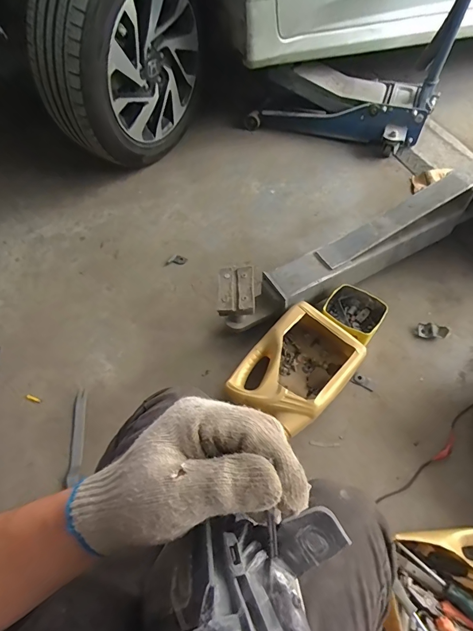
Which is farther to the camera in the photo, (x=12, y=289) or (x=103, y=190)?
(x=103, y=190)

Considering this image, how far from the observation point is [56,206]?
1217mm

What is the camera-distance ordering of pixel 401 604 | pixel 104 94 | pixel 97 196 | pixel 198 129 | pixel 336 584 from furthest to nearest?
pixel 198 129
pixel 97 196
pixel 104 94
pixel 401 604
pixel 336 584

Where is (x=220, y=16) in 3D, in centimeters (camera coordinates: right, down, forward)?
(-5.6, -107.1, 126.4)

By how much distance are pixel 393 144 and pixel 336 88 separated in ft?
1.01

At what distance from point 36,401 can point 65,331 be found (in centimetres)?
18.9

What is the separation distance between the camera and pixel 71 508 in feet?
0.71

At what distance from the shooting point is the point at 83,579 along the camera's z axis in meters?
0.32

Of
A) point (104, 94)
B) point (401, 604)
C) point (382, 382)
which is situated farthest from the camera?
point (104, 94)

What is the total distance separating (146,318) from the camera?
2.946ft

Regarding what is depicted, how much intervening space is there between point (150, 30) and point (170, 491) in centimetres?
128.0

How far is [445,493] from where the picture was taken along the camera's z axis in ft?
2.39

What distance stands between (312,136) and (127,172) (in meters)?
0.77

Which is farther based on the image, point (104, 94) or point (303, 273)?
point (104, 94)

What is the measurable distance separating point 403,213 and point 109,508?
3.172ft

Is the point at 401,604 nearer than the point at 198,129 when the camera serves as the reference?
Yes

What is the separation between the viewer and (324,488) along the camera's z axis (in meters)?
0.40

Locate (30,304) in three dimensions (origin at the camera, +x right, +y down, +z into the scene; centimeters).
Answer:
(-61.9, -3.3, 105.8)

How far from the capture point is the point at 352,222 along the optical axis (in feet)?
3.88

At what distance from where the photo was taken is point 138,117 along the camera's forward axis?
1.16 meters

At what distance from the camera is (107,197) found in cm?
120.0

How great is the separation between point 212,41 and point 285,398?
1370 millimetres

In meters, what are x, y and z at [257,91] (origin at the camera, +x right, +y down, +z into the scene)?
(0.084, -0.897, 1.416)
